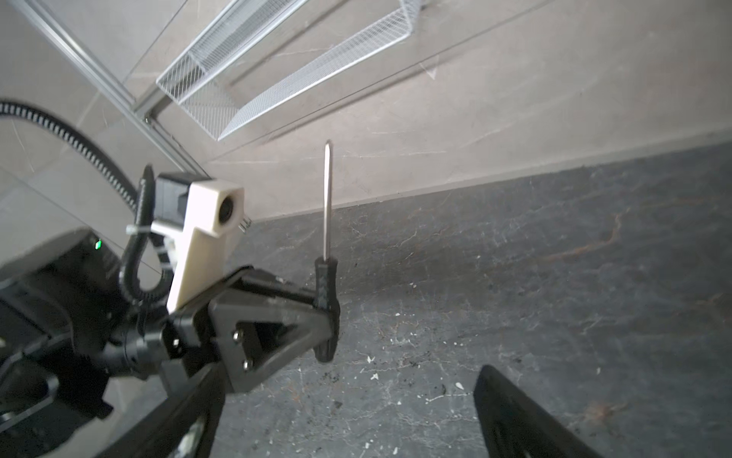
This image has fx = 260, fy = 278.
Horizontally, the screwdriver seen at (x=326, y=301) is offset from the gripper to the left.
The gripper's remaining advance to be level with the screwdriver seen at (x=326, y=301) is 0.07 m.
